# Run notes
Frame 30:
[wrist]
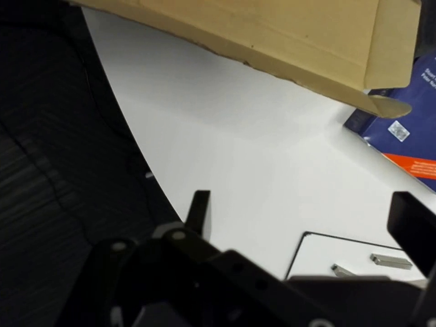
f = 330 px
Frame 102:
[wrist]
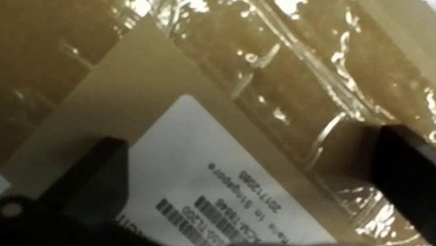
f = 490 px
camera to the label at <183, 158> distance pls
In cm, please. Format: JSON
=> {"result_cm": 15.6}
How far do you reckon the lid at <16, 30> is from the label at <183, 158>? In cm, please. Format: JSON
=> {"result_cm": 6.4}
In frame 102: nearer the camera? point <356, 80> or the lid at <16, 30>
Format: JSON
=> {"result": "lid at <16, 30>"}
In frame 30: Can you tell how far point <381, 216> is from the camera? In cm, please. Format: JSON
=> {"result_cm": 45.0}
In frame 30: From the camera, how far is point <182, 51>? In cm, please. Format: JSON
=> {"result_cm": 36.2}
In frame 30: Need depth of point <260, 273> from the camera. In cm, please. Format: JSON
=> {"result_cm": 8.8}
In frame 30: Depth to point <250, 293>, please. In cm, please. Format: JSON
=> {"result_cm": 8.0}
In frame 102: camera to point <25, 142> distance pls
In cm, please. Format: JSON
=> {"result_cm": 14.5}
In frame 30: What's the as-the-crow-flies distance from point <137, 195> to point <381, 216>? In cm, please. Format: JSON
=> {"result_cm": 100.4}
